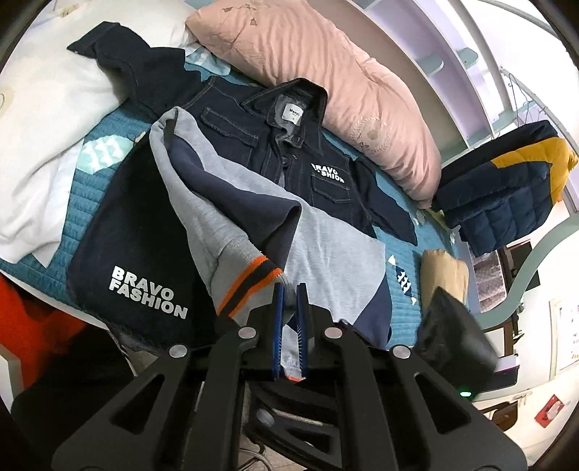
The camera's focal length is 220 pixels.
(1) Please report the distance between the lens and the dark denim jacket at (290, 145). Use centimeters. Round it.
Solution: 46 centimeters.
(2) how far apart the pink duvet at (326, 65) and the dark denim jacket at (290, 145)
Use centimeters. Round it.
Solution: 25 centimeters.
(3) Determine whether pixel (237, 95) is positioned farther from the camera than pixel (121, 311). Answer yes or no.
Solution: Yes.
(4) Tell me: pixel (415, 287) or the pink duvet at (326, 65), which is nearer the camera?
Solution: The pink duvet at (326, 65).
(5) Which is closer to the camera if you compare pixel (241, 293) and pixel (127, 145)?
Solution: Pixel (241, 293).
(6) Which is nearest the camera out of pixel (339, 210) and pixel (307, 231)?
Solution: Pixel (307, 231).
